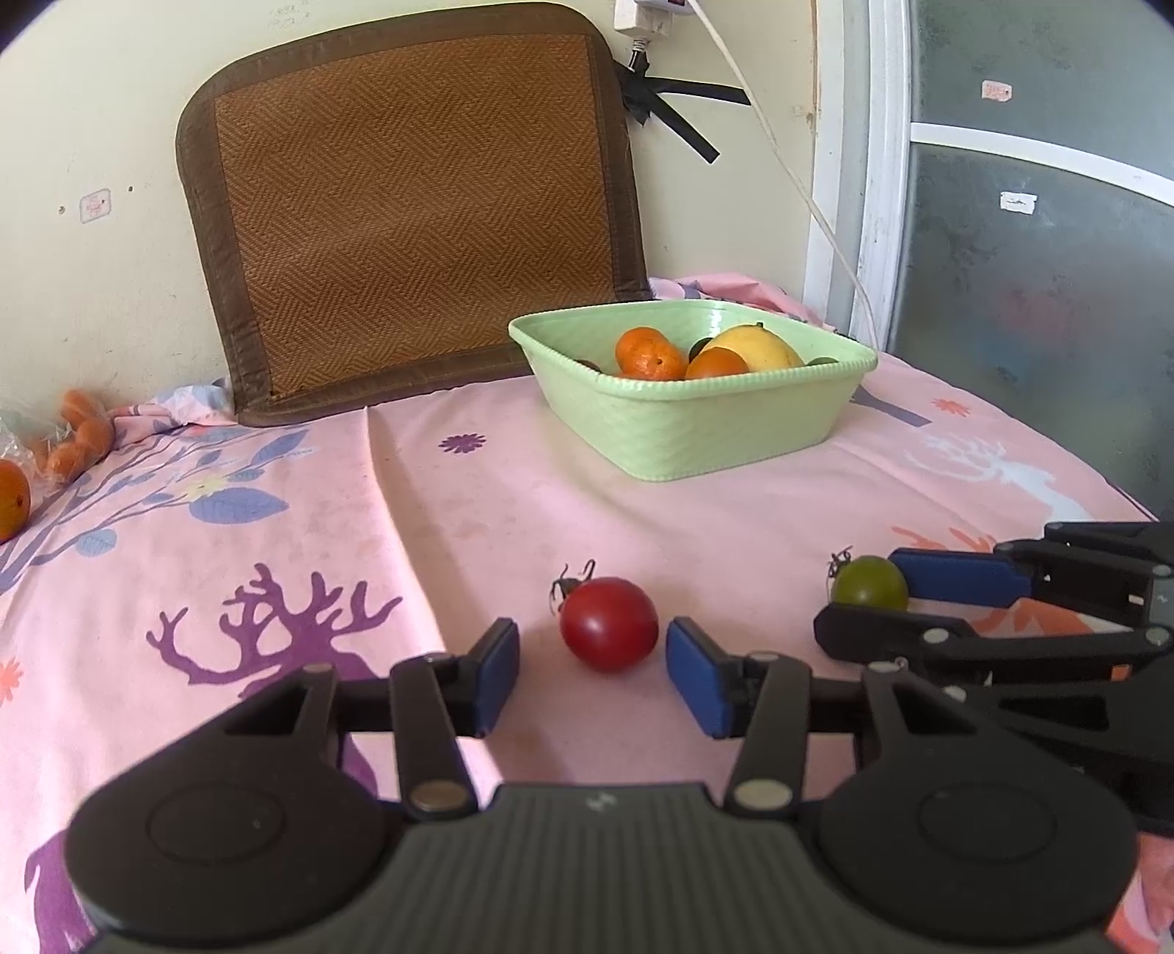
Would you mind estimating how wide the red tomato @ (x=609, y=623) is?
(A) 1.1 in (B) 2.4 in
(A)
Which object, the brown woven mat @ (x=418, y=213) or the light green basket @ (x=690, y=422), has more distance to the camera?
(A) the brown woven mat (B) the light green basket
(A)
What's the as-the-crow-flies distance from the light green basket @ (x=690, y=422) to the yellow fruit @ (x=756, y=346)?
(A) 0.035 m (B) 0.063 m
(B)
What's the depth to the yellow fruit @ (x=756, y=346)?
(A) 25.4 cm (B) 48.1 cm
(A)
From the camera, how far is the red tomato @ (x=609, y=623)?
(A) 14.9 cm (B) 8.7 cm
(A)
